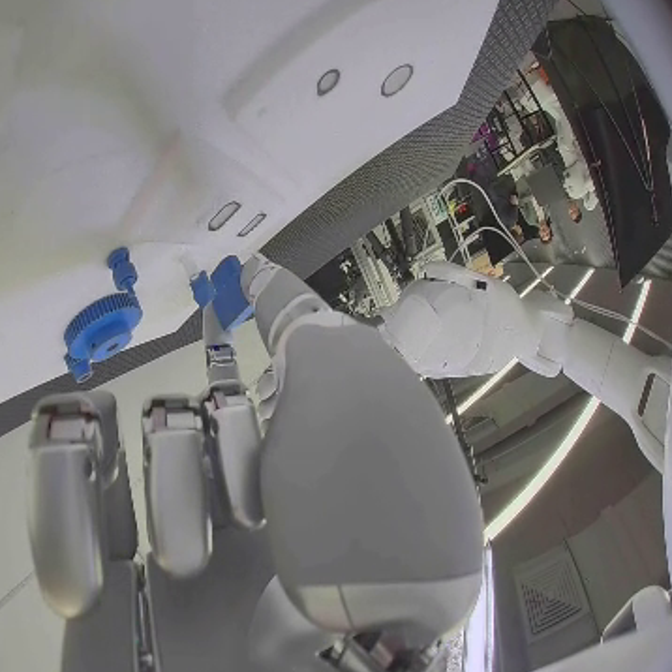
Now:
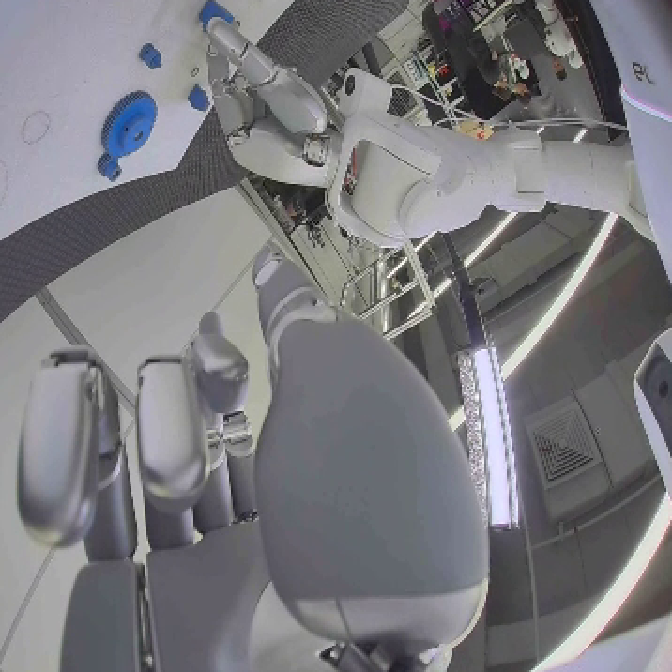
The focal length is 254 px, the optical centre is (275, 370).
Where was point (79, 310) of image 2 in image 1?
hidden
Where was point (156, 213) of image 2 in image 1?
[152, 356]
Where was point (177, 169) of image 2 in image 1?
[177, 328]
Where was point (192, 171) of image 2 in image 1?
[196, 324]
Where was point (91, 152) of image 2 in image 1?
[54, 349]
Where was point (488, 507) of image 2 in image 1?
out of view
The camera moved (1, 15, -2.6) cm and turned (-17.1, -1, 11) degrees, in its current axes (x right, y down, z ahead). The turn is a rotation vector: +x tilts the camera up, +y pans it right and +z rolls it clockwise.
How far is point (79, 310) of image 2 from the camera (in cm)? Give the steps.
Match in image 1: hidden, so can't triangulate
Depth ≈ 85.0 cm
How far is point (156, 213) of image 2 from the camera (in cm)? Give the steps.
Match in image 1: (152, 356)
Lens distortion: too large to triangulate
Depth ≈ 44.2 cm
